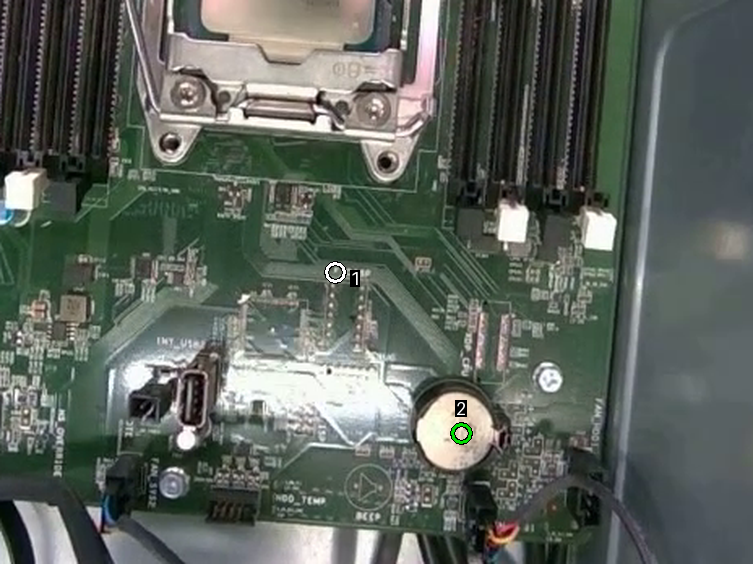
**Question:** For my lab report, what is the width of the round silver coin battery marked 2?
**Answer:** 0.02 m.

